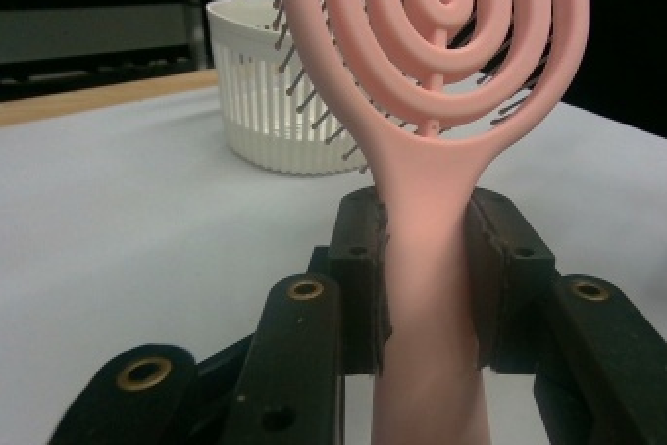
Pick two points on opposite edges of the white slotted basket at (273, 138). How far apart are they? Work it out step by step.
Real size ≈ 13.2 cm
Edges: (209, 2), (309, 173)
Size in pixels = √((309 - 209)² + (173 - 2)²) = 198 px
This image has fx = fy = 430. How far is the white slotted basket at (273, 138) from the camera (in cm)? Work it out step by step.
Depth = focal length · real size / size in pixels = 430 · 13.2 / 198 = 28.7 cm
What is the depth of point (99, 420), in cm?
4.9
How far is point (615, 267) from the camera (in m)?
0.277
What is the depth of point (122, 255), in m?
0.229
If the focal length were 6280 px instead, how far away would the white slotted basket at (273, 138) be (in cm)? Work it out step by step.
Depth = focal length · real size / size in pixels = 6280 · 13.2 / 198 = 418.7 cm
